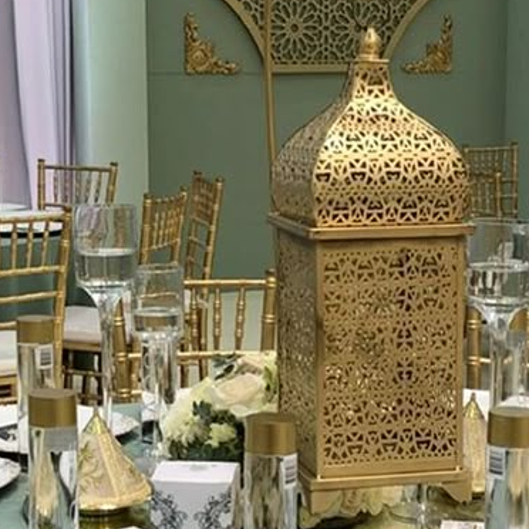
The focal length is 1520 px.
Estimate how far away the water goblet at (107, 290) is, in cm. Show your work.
Endpoints: (107, 204), (107, 426)
Actual size ≈ 33.7 cm
Apparent size = 426 - 204 = 222 px
Distance from the camera = focal length · actual size / apparent size = 1520 · 33.7 / 222 = 230.7 cm
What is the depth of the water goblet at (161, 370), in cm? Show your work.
Endpoints: (158, 265), (158, 454)
Actual size ≈ 28.3 cm
Apparent size = 454 - 265 = 189 px
Distance from the camera = focal length · actual size / apparent size = 1520 · 28.3 / 189 = 227.6 cm
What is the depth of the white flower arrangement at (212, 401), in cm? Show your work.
Endpoints: (169, 408), (275, 407)
Actual size ≈ 13.9 cm
Apparent size = √((275 - 169)² + (408 - 407)²) = 106 px
Distance from the camera = focal length · actual size / apparent size = 1520 · 13.9 / 106 = 199.3 cm
